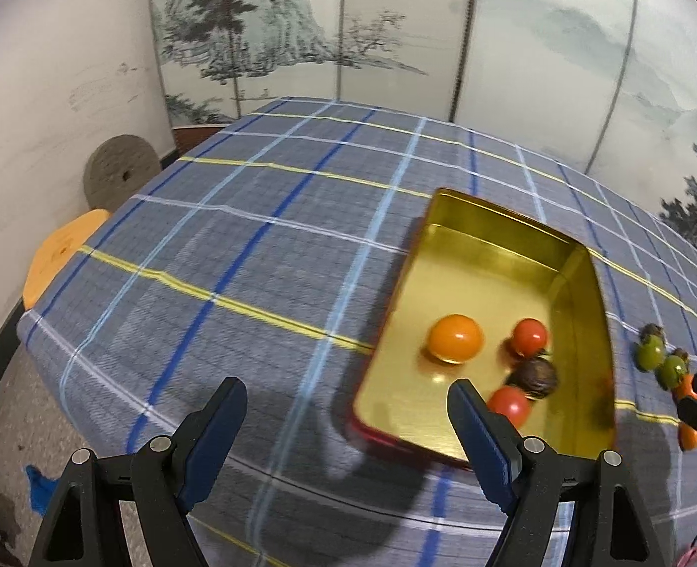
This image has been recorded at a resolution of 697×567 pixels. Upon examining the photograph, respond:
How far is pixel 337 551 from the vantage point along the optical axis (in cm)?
12.3

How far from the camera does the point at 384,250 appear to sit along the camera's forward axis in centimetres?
28.5

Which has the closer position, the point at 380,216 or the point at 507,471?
the point at 507,471

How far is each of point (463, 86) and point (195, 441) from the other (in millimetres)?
1002

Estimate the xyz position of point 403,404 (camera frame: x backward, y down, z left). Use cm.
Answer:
(-18.8, 8.0, -3.7)

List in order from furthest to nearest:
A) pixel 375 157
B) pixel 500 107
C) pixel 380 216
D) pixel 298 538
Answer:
pixel 500 107
pixel 375 157
pixel 380 216
pixel 298 538

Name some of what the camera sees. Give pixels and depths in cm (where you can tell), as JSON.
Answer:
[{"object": "orange fruit", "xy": [456, 338], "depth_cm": 19.0}, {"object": "plaid tablecloth", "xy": [255, 261], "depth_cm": 26.9}, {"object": "orange stool", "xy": [59, 256]}, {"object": "white wall", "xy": [47, 87]}, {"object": "painted folding screen", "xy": [394, 37], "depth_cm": 75.5}, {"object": "grey stone disc", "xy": [119, 171], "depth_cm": 110.9}]

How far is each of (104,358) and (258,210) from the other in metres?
0.22

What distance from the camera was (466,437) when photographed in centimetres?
8.7

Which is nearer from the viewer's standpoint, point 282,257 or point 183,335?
point 183,335

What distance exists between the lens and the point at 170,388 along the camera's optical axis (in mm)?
184

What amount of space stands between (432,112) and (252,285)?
0.90 metres

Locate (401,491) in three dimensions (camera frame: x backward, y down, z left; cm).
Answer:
(-15.0, 12.4, -3.2)

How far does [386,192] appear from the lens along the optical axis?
353 mm

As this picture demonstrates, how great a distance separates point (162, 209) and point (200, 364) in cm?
23.3

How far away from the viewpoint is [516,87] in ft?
2.19

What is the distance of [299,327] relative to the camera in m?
0.23

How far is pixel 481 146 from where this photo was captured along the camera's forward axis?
493 mm
